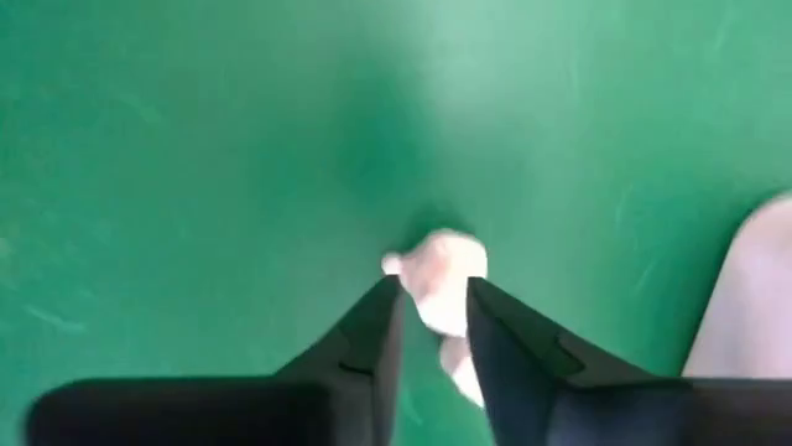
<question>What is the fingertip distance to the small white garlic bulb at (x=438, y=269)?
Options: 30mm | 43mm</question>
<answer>30mm</answer>
